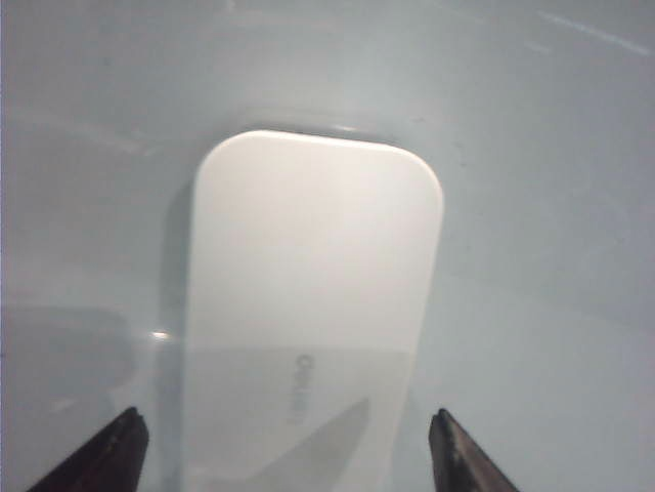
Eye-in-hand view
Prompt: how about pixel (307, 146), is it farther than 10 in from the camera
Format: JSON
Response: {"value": false}

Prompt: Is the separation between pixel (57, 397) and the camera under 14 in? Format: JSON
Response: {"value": true}

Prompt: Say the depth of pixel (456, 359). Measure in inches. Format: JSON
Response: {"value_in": 6.3}

